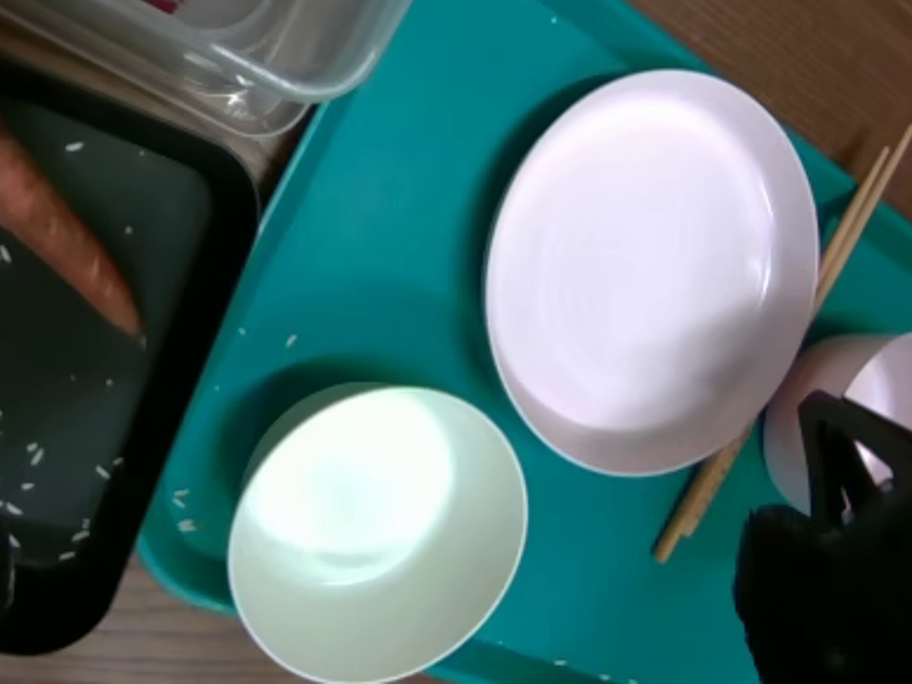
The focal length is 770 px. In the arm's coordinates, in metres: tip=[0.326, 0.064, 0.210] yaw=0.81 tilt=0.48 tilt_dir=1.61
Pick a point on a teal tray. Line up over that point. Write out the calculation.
Teal tray: at (359, 296)
Spot straight below the gripper: (181, 284)
Error right in the image ≈ 0.073 m
Error up in the image ≈ -0.008 m
Image right, in the arm's axes = (cos(yaw), sin(yaw)) = (cos(0.81), sin(0.81)) = (0.689, 0.724)
Image up, in the arm's axes = (-sin(yaw), cos(yaw)) = (-0.724, 0.689)
Move = error right × image right + error up × image up = 0.073 × (0.689, 0.724) + (-0.008) × (-0.724, 0.689) = (0.056, 0.047) m
Goal = tip + move = (0.326, 0.064) + (0.056, 0.047) = (0.382, 0.111) m
Length of the move = √(0.056² + 0.047²) = 0.073 m
Already lined up (within 0.02 m)? 0.073 ≥ 0.02, so no
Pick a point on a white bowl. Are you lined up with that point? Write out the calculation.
White bowl: at (380, 522)
Spot straight below the gripper: (181, 284)
Error right in the image ≈ 0.083 m
Error up in the image ≈ -0.109 m
Image right, in the arm's axes = (cos(yaw), sin(yaw)) = (cos(0.81), sin(0.81)) = (0.689, 0.724)
Image up, in the arm's axes = (-sin(yaw), cos(yaw)) = (-0.724, 0.689)
Move = error right × image right + error up × image up = 0.083 × (0.689, 0.724) + (-0.109) × (-0.724, 0.689) = (0.136, -0.015) m
Goal = tip + move = (0.326, 0.064) + (0.136, -0.015) = (0.462, 0.049) m
Length of the move = √(0.136² + (-0.015)²) = 0.137 m
Lined up (within 0.02 m)? 0.137 ≥ 0.02, so no
